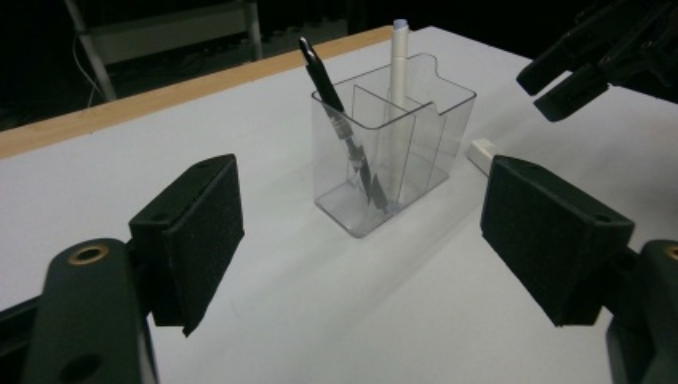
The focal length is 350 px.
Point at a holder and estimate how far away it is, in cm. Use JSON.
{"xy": [408, 133], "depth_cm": 23.4}
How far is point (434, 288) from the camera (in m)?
0.244
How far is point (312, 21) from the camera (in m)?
2.590
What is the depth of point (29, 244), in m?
0.263
